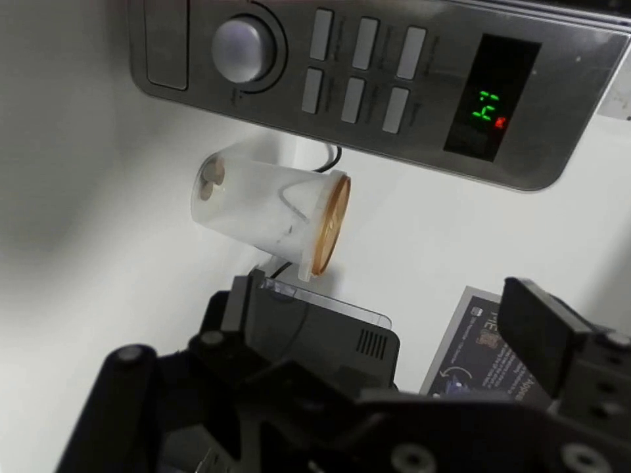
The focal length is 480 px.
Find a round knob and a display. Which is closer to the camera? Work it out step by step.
Round knob: at (244, 41), depth ≈ 23.7 cm
Display: at (504, 60), depth ≈ 20.6 cm
Compare the depths: 20.6 < 23.7
Answer: display
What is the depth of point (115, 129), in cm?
30.4
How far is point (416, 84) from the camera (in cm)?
22.5
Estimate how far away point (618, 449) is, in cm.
7.8
